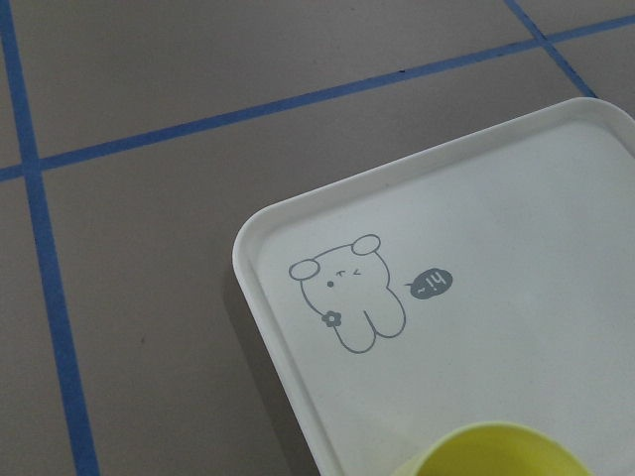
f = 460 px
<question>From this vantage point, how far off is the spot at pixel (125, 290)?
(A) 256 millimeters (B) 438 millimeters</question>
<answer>A</answer>
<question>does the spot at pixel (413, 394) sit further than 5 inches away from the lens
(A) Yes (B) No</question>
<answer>A</answer>
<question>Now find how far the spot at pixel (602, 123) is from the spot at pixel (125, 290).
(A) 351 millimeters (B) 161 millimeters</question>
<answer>A</answer>
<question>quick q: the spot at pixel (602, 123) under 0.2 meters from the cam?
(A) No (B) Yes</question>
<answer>A</answer>
